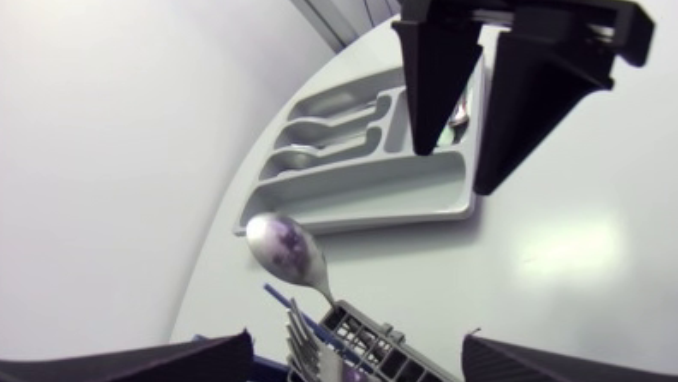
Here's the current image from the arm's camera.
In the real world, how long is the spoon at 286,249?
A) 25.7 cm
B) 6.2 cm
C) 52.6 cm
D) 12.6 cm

B

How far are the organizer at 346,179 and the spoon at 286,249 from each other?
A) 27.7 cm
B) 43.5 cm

A

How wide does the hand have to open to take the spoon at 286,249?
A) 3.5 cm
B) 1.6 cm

A

